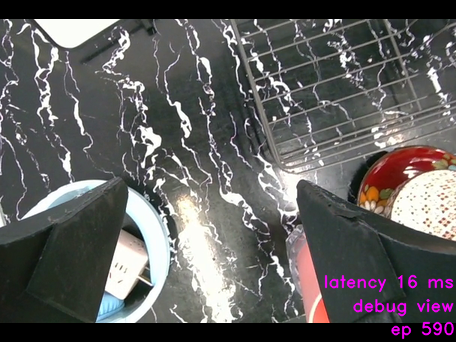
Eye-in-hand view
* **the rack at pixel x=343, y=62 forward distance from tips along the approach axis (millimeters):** 268
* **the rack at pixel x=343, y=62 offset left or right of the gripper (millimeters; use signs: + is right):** 175
